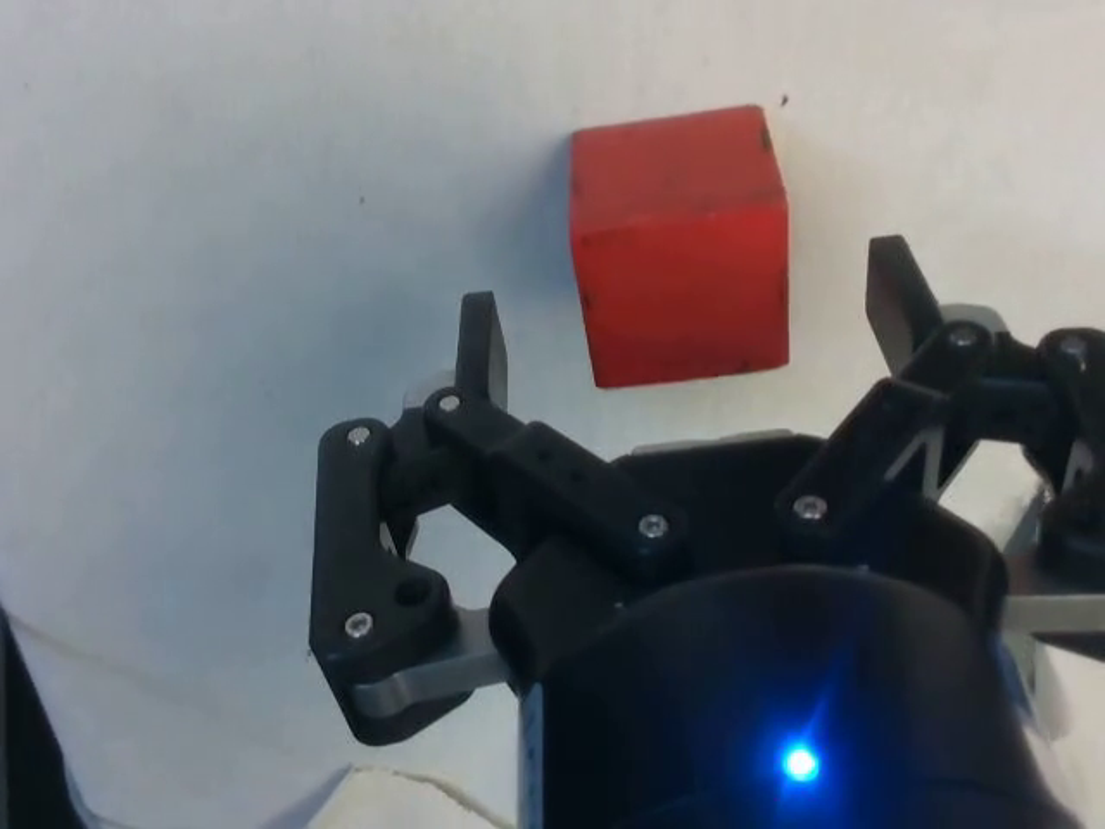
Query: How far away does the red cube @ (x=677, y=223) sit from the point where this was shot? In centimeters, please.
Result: 23.3cm
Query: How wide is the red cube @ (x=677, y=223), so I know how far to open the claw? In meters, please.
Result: 0.047m
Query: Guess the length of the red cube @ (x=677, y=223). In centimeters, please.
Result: 6.8cm
